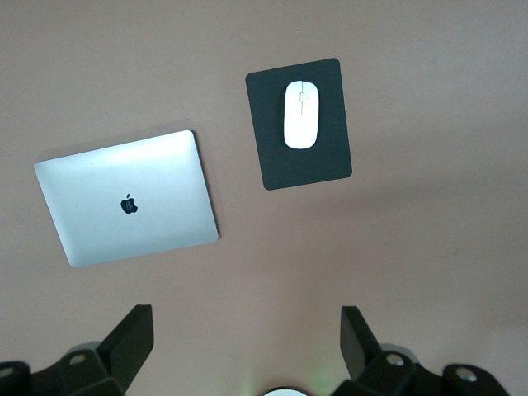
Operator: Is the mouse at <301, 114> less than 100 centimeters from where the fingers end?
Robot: yes
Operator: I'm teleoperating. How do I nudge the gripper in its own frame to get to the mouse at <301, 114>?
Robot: right: 6.9 centimeters, up: 17.6 centimeters, forward: 39.4 centimeters
